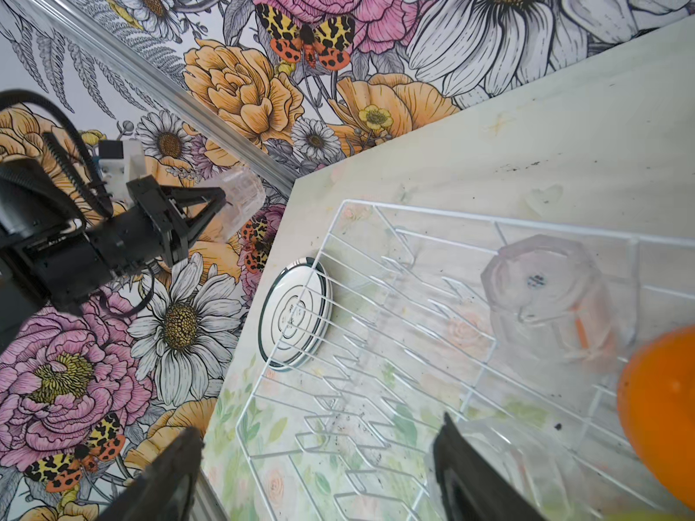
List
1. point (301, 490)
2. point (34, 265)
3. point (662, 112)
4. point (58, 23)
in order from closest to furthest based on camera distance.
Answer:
point (34, 265) → point (662, 112) → point (301, 490) → point (58, 23)

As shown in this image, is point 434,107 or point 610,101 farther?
point 434,107

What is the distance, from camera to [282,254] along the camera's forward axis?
70.9 centimetres

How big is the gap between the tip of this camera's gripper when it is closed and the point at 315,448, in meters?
0.377

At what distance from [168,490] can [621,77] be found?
0.492m

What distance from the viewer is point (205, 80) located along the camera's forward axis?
23.89 inches

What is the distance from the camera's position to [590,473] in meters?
0.238

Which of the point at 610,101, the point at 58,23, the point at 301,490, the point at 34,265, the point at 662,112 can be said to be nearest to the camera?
the point at 34,265

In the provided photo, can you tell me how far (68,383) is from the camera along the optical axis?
0.507m

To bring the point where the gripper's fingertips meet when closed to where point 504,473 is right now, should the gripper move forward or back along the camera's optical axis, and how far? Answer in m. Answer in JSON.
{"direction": "forward", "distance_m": 0.086}

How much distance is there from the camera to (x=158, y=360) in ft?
2.028

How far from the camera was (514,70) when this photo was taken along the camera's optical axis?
1.443 feet

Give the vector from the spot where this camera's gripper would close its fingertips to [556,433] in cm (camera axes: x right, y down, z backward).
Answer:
(18.6, 8.2, -16.9)

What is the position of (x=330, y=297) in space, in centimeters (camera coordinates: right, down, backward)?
(-3.1, 6.0, -48.1)

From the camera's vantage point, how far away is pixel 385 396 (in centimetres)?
37.4

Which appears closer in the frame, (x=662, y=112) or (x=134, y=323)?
(x=662, y=112)

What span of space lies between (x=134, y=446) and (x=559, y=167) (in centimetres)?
88.0

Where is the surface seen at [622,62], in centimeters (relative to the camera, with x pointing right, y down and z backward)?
(28.8, -19.6, -35.6)

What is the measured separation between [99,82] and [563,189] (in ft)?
2.659

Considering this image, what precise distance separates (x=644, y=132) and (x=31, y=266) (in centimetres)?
58.5

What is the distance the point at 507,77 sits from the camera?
1.477 feet

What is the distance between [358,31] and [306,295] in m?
0.391

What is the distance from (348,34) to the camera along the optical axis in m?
0.449

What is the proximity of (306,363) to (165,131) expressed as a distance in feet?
1.921

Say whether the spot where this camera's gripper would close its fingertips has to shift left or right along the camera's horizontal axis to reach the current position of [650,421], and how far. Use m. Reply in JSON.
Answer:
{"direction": "right", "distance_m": 0.193}

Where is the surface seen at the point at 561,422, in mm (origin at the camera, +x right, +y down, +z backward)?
(179, 129, -261)
